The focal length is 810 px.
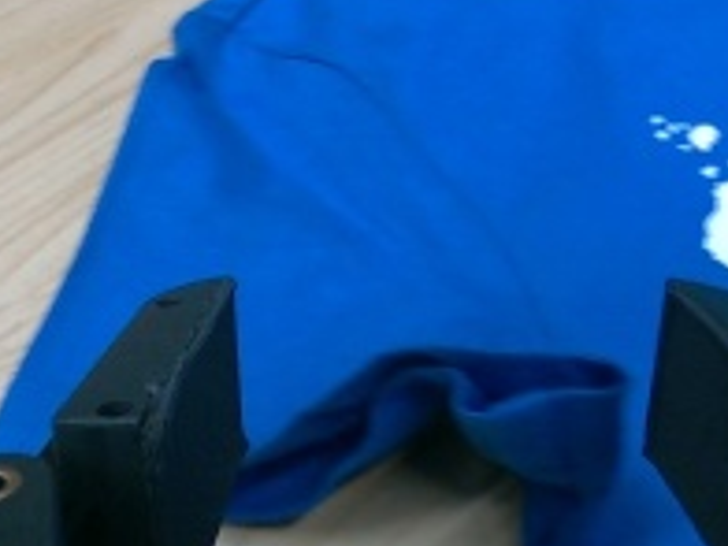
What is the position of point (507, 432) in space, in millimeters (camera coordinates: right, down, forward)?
(19, 21, 105)

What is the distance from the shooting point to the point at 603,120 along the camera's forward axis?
0.616ft

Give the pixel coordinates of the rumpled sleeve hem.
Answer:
(503, 421)

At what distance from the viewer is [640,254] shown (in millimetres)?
165

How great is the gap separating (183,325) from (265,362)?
65 mm

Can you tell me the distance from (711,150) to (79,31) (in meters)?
0.164

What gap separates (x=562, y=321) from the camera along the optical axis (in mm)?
157

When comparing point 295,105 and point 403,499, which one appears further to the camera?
point 295,105

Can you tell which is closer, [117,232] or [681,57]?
[117,232]

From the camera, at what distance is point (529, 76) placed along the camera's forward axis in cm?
19.9

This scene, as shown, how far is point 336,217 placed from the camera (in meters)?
0.177

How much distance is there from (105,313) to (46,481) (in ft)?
0.326

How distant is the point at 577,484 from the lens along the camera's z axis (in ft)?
0.390

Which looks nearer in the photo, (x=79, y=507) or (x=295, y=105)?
(x=79, y=507)

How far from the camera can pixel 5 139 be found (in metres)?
0.201

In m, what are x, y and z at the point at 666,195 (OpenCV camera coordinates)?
(0.065, -0.017, 0.173)

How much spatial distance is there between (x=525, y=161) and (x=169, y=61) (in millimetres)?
95

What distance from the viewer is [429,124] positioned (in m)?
0.191
